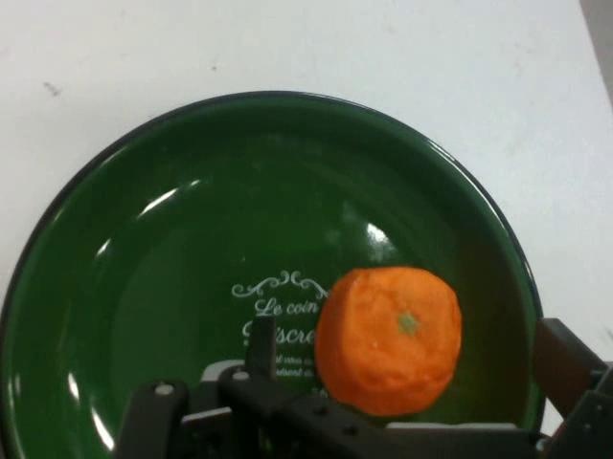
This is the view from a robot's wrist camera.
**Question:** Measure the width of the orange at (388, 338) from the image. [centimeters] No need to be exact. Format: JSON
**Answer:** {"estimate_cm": 6}

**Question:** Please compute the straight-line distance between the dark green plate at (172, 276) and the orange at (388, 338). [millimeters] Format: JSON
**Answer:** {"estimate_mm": 110}

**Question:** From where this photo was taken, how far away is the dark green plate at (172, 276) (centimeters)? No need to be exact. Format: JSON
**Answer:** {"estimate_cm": 27}

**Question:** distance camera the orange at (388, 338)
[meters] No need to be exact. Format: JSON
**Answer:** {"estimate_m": 0.22}

